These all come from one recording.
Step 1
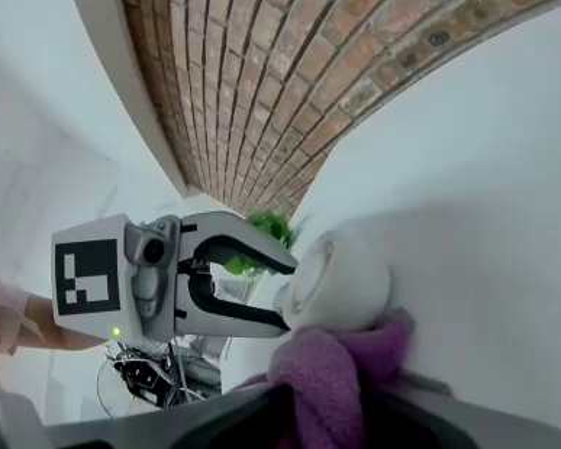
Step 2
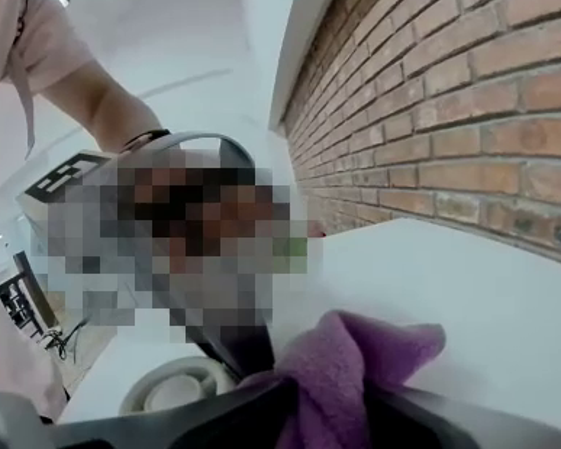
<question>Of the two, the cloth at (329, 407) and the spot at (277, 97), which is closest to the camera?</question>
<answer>the cloth at (329, 407)</answer>
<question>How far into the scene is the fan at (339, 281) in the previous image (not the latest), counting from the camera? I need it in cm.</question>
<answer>about 11.2 cm</answer>
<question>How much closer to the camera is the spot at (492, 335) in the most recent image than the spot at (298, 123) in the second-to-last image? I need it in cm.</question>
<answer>49.9 cm</answer>
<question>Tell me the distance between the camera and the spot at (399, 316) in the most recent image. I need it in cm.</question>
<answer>about 16.5 cm</answer>
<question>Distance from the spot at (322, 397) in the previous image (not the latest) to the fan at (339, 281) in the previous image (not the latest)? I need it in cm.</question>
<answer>about 6.0 cm</answer>
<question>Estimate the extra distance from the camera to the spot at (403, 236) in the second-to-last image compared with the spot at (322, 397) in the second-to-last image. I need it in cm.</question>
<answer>about 7.0 cm</answer>
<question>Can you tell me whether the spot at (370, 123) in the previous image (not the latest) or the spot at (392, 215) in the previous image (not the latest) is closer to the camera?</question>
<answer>the spot at (392, 215) in the previous image (not the latest)</answer>
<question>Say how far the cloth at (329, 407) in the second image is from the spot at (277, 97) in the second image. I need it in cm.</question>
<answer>about 160.3 cm</answer>
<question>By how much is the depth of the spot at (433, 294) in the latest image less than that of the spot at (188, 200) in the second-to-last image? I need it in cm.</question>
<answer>207.9 cm</answer>
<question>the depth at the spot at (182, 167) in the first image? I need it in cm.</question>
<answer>about 172.3 cm</answer>
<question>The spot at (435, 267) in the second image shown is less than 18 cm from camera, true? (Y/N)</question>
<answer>N</answer>
